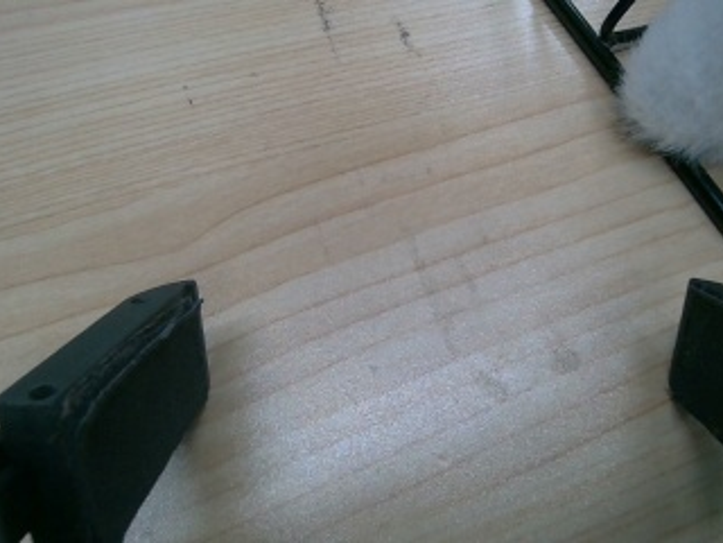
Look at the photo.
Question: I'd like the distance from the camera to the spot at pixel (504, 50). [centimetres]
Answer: Roughly 14.1 cm from the viewpoint.

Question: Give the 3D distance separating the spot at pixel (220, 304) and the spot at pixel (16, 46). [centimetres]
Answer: Somewhere around 11.1 cm.

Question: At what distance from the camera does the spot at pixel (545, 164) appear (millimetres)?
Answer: About 124 mm.

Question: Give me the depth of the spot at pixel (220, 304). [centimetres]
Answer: Somewhere near 11.3 cm.

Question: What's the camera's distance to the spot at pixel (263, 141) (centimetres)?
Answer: Depth: 13.2 cm.

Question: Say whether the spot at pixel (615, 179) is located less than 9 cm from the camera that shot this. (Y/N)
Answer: N

